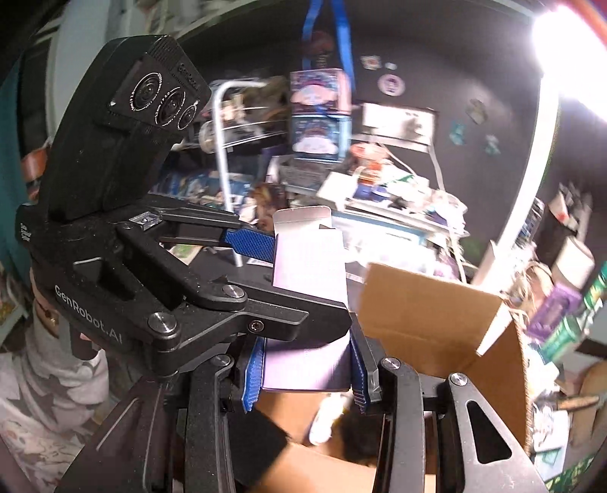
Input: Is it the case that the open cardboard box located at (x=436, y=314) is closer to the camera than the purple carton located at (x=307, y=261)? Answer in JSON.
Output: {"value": false}
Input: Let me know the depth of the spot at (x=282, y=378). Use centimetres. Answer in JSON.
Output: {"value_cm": 8.6}
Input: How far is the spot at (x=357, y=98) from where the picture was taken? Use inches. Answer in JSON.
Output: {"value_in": 16.4}
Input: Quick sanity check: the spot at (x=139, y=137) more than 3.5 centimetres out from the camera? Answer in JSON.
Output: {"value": true}
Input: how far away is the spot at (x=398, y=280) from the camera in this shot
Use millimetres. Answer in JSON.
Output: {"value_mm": 198}
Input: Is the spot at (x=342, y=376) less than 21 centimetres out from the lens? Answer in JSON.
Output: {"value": true}
